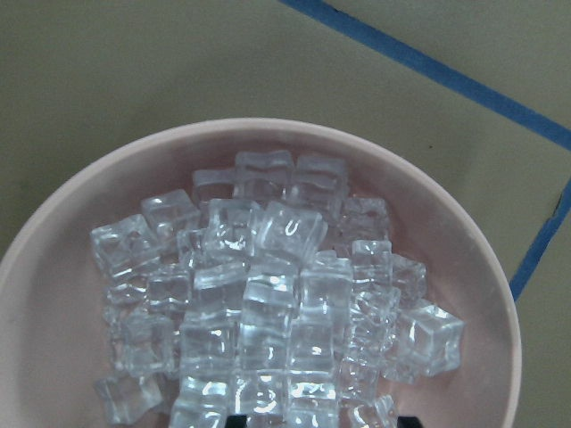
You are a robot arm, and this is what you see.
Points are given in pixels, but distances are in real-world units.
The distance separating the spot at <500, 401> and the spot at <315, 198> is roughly 11.0 centimeters.
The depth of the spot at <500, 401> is 16.4 centimeters.
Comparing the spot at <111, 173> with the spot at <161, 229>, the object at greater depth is the spot at <161, 229>.
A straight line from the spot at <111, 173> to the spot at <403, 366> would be 15.8 centimeters long.
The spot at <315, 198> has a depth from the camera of 17.8 centimeters.
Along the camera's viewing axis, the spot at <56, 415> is 18.4 centimeters out.
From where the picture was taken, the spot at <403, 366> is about 20.1 centimeters away.
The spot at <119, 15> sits 21.8 centimeters from the camera.
